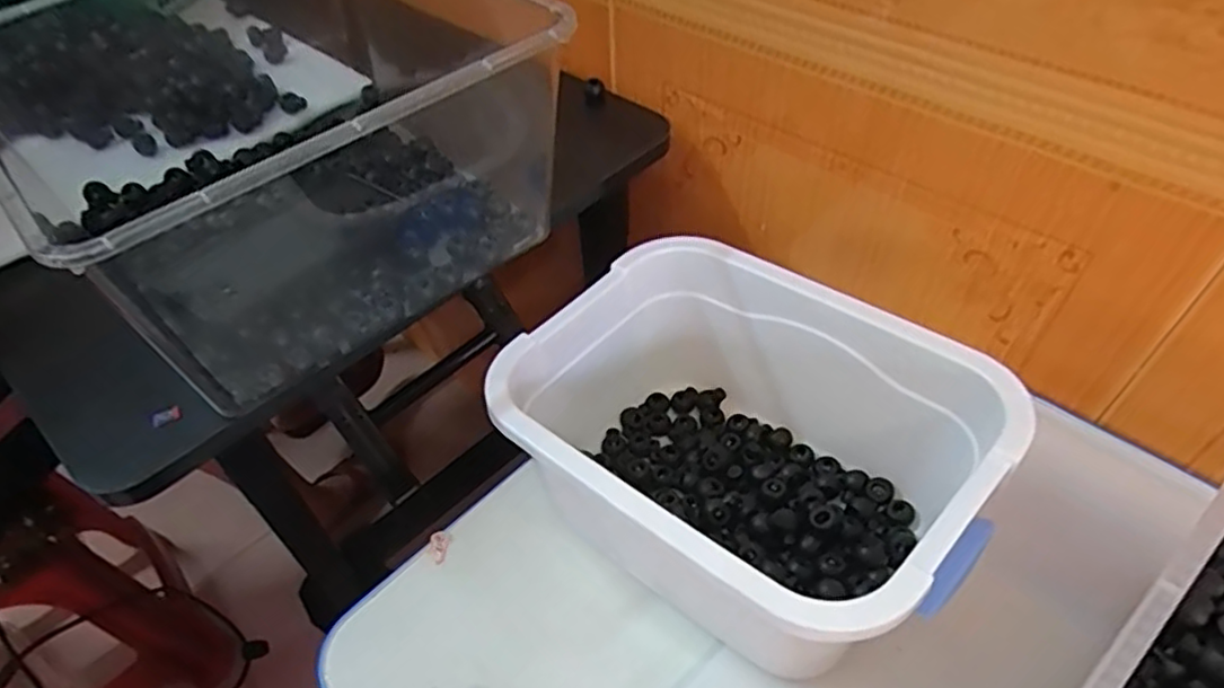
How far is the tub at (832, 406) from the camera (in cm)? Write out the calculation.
Edges: (520, 336), (915, 612)
Physical span: about 28.7 cm
Apparent span = sqrt((915 - 520)^2 + (612 - 336)^2) = 482 px
Focal length: about 730 px
Distance = focal length * physical span / apparent span = 730 * 28.7 / 482 = 43.5 cm
